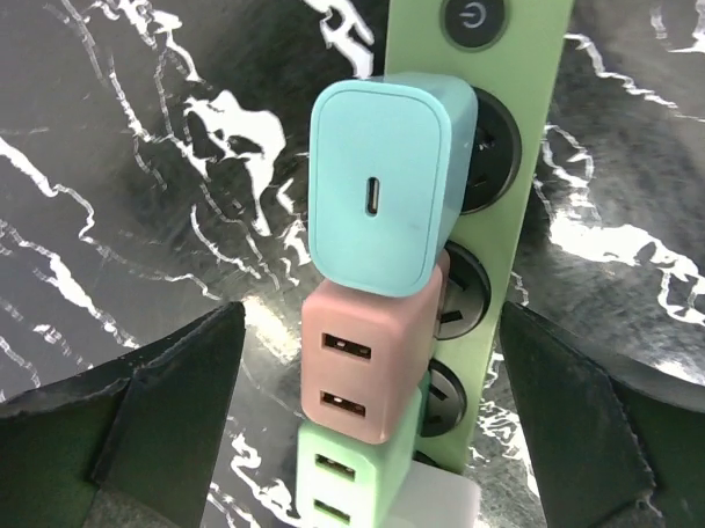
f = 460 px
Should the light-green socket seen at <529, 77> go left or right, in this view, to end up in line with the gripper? Left
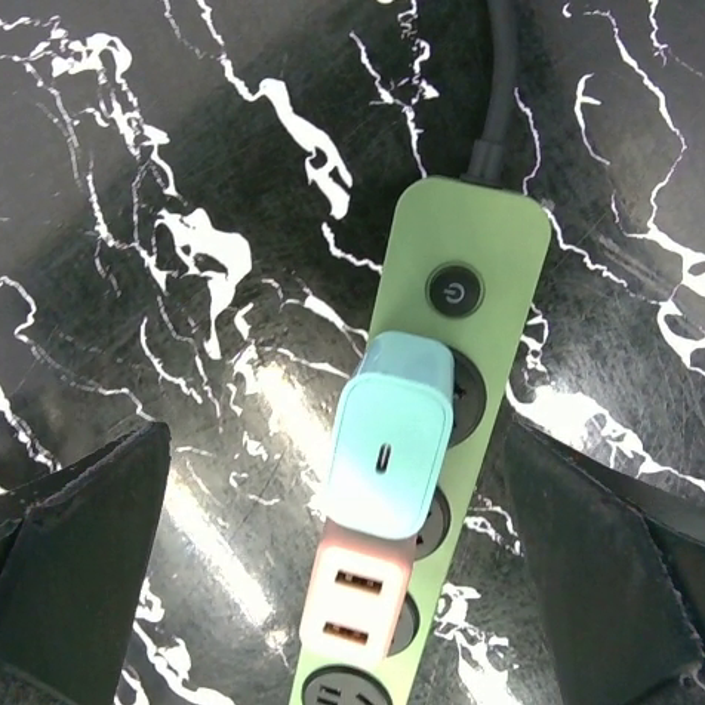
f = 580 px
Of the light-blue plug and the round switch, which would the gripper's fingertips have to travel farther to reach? The round switch
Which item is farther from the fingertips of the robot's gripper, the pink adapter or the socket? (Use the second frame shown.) The socket
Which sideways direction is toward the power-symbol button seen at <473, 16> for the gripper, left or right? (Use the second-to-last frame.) Right
